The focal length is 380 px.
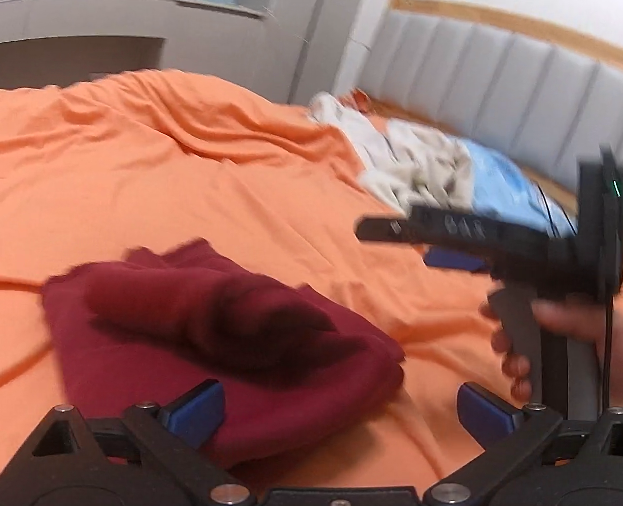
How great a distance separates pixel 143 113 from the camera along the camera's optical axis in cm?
75.4

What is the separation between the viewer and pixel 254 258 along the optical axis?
1.518 feet

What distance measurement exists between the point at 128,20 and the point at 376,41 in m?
1.102

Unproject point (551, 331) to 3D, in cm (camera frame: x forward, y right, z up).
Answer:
(19.3, 14.6, -4.5)

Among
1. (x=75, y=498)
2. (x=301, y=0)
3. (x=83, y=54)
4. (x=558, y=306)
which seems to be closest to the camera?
(x=75, y=498)

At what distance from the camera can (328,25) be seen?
1.830 meters

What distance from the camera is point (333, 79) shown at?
2.054m

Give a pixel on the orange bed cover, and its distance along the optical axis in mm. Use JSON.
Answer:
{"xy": [110, 175], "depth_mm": 557}

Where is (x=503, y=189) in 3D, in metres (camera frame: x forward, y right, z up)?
(0.747, 0.419, 0.149)

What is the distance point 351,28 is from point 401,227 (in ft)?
7.056

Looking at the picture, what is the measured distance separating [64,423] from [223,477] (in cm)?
5.0

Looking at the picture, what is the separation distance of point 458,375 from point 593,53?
1155 mm

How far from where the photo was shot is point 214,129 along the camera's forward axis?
0.810 meters

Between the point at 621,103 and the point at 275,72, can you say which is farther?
the point at 275,72

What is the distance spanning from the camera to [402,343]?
14.58 inches

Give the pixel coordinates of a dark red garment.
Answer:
[216,346]

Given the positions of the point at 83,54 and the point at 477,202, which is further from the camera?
the point at 83,54

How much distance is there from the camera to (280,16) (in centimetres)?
167.1

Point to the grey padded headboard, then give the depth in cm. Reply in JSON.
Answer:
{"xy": [563, 99], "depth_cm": 89.0}

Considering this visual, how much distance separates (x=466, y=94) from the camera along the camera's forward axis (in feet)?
3.779
